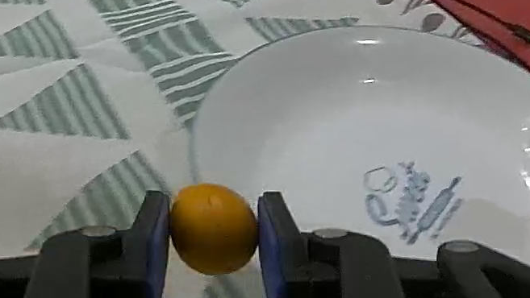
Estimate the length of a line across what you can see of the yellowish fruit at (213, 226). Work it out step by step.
Physical size: about 2.2 cm
Endpoints: (213, 184), (213, 274)
Size in pixels = 274 - 184 = 90 px
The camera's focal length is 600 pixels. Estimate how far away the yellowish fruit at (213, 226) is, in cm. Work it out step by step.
Distance from the camera = focal length * physical size / size in pixels = 600 * 2.2 / 90 = 14.7 cm
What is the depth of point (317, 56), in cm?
32.5
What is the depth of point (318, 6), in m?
0.431
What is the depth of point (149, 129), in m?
0.315
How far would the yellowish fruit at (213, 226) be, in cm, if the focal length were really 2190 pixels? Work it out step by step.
Distance from the camera = focal length * physical size / size in pixels = 2190 * 2.2 / 90 = 53.5 cm
